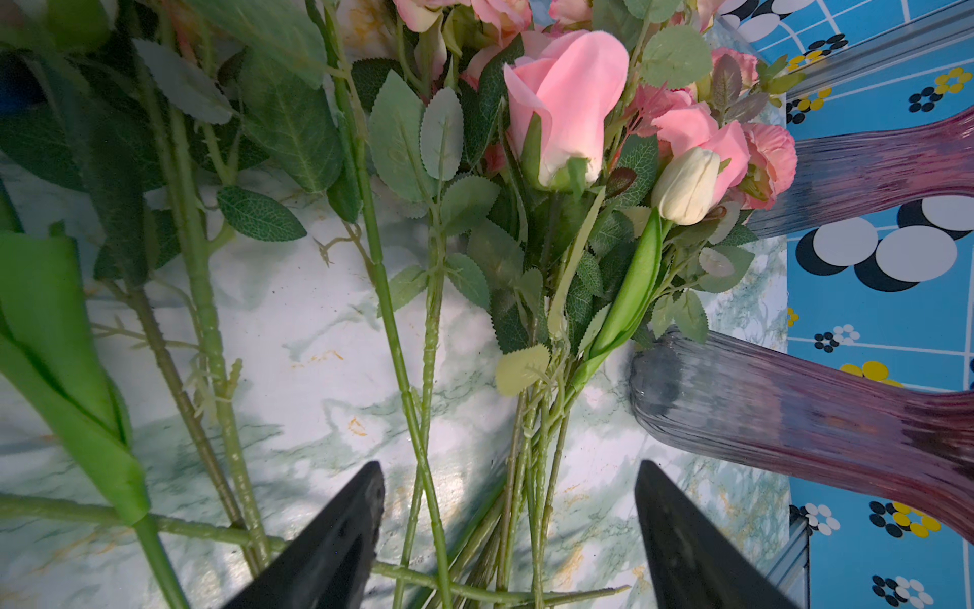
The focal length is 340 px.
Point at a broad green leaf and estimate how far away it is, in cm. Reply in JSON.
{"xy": [255, 214], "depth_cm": 14.4}
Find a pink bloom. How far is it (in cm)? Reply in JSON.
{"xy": [566, 85], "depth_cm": 15.0}
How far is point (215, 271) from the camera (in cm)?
15.2
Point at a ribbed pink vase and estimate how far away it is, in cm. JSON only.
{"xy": [860, 174], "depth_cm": 32.8}
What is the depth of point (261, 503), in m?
0.16
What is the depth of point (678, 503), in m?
0.08
